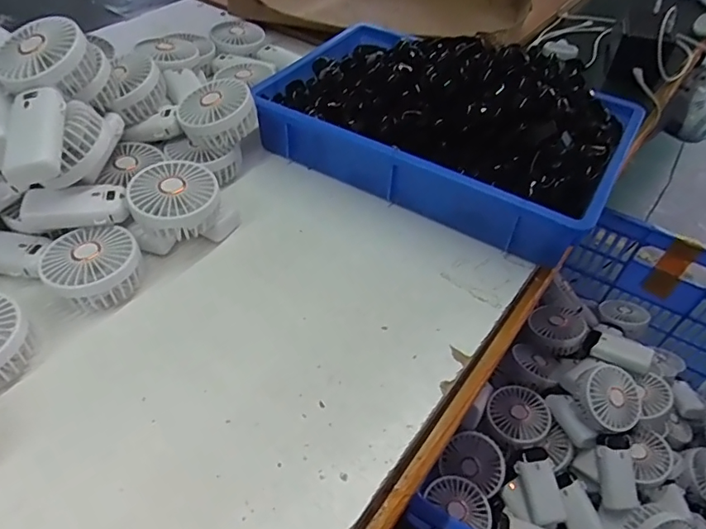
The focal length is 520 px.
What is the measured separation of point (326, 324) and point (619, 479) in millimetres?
502

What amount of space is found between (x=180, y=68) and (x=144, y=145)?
0.152 m

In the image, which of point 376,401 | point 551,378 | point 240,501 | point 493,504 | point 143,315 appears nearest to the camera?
point 240,501

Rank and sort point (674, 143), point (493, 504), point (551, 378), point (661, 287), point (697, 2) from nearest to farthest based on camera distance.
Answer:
point (493, 504), point (551, 378), point (661, 287), point (697, 2), point (674, 143)

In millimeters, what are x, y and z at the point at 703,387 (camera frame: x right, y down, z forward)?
(712, 249, 1058)

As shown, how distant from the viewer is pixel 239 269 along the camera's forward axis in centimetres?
56.4

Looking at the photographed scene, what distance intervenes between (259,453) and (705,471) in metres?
0.791

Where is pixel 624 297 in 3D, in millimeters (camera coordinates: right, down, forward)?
(528, 65, 1013)

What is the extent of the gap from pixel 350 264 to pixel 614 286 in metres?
0.672

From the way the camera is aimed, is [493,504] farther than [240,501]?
Yes

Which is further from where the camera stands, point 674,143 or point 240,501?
point 674,143

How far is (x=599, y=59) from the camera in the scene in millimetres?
1014

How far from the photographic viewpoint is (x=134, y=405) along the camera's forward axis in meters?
0.437

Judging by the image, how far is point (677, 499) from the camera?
74.5 cm

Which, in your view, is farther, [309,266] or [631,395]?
[631,395]

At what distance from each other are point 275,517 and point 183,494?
72 mm

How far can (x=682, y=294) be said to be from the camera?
977 millimetres

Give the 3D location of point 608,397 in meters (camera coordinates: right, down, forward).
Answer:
(0.350, 0.183, 0.714)

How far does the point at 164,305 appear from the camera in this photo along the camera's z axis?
20.40 inches

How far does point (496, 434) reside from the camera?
743 millimetres

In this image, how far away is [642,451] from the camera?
29.15 inches

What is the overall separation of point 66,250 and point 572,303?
2.525 ft

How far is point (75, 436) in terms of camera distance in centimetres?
41.4
